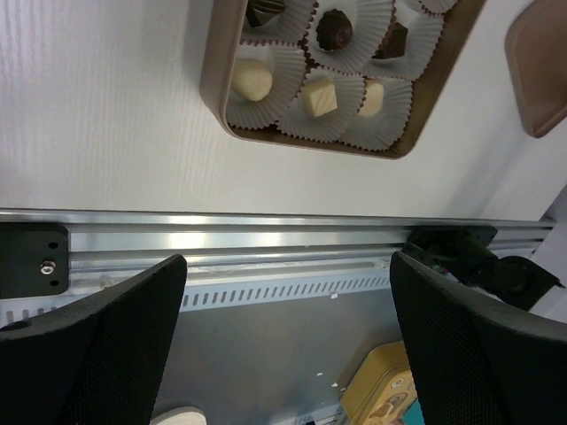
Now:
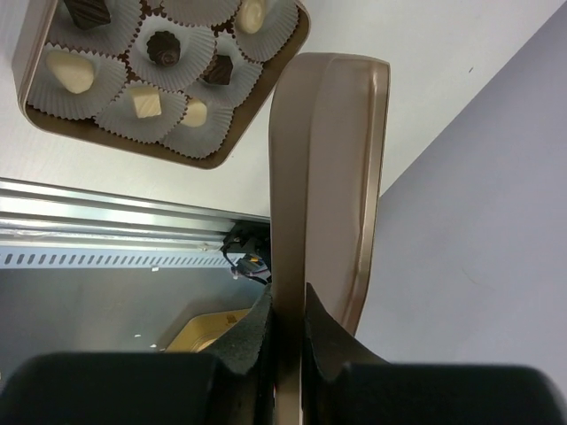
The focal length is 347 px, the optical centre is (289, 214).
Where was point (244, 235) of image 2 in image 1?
[423, 244]
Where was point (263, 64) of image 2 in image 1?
[444, 16]
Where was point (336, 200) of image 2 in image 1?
out of view
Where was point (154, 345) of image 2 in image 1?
on the gripper
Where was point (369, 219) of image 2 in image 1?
out of view
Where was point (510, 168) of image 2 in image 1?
out of view
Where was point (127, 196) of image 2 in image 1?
[303, 215]
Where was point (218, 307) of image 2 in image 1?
[396, 336]
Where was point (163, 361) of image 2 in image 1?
on the gripper
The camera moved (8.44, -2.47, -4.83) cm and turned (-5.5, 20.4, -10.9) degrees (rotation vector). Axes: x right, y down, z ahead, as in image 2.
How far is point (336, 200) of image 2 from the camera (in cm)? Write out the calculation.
In image 1: out of view, so can't triangulate
Depth ≈ 20.7 cm
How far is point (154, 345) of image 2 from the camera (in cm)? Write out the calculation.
In image 1: it moves with the camera, so can't triangulate
Depth ≈ 3.2 cm
